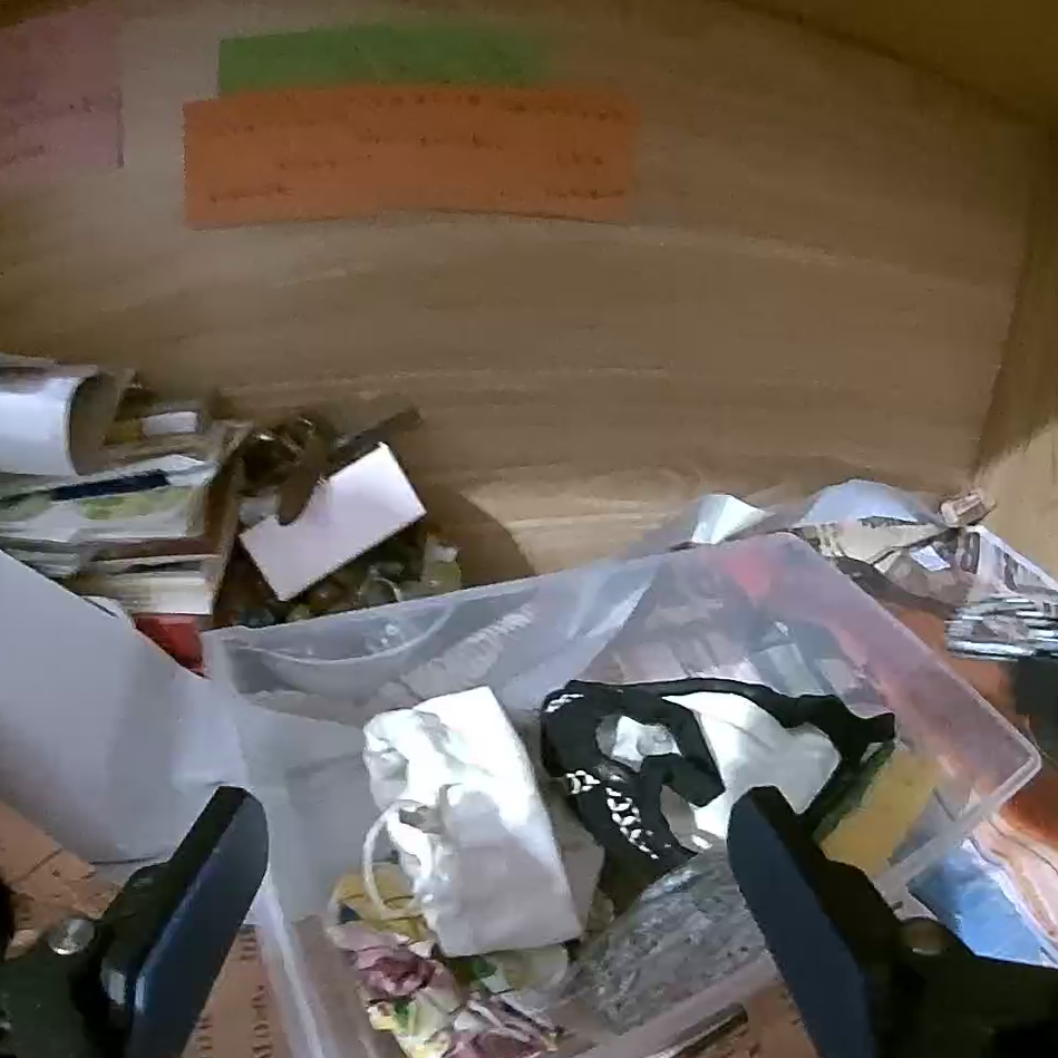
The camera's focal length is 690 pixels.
Distance of the white pouch at (x=477, y=832) from the lens?
Answer:
18.1 centimetres
Find the depth of the floral cloth at (x=455, y=1010).
Answer:
16.7 centimetres
What's the white pouch at (x=477, y=832)'s width?
Answer:
4.5 centimetres
How much distance lies between the white pouch at (x=477, y=832) and the floral cloth at (x=455, y=1010), point to point?
Answer:
5.2 centimetres
